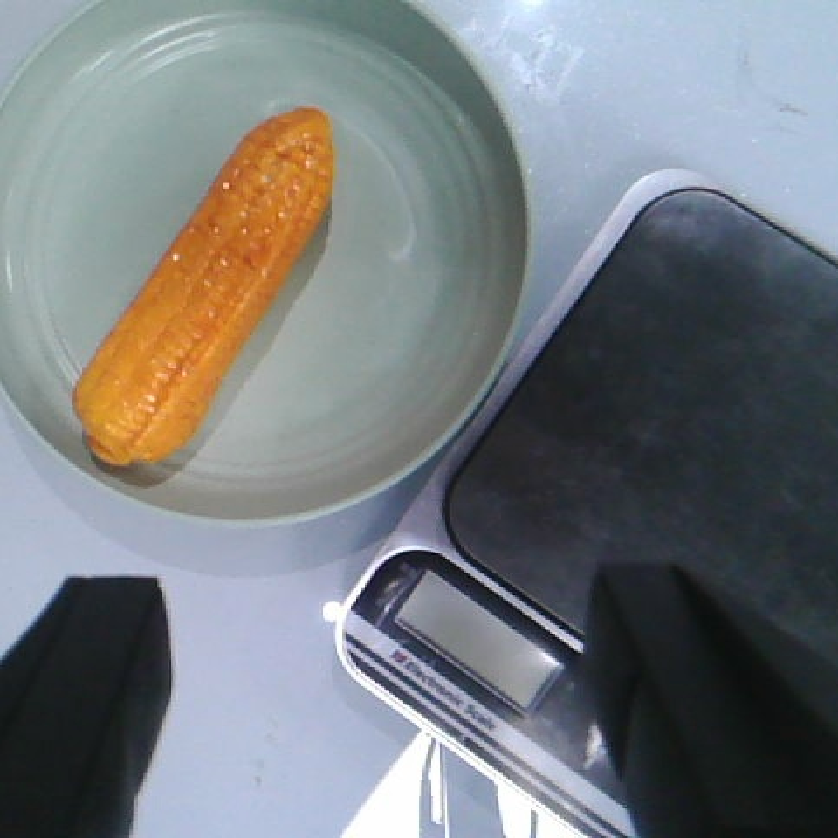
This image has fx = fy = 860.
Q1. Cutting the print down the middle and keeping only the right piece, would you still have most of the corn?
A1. no

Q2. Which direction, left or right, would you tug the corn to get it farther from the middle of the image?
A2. left

